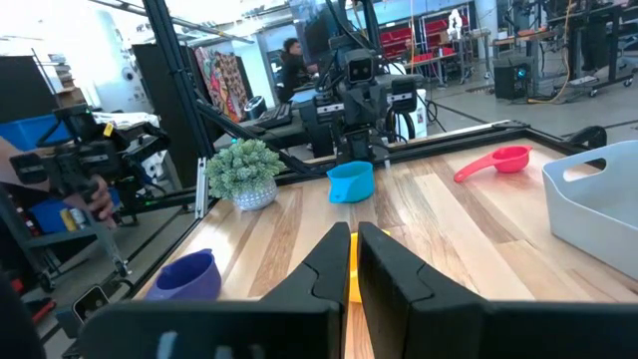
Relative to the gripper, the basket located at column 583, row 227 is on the right.
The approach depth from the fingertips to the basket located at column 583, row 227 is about 7.9 in.
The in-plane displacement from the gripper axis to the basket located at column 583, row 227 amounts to 10.3 in right and 4.2 in down.
